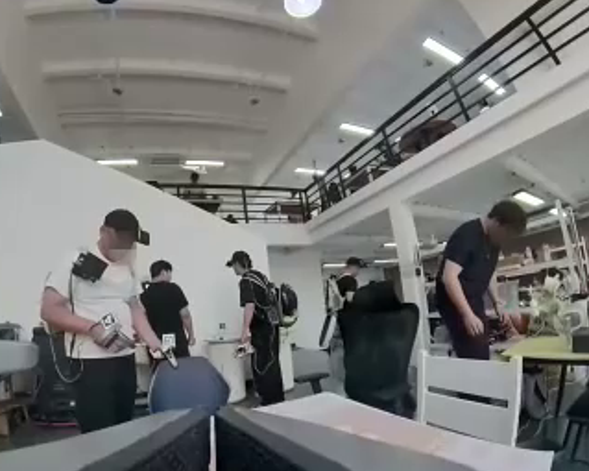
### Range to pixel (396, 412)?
Roughly 115 cm.

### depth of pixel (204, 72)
Estimated at 550 cm.

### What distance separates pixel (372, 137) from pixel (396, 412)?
Looks like 435 cm.

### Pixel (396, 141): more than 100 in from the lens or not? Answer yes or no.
Yes

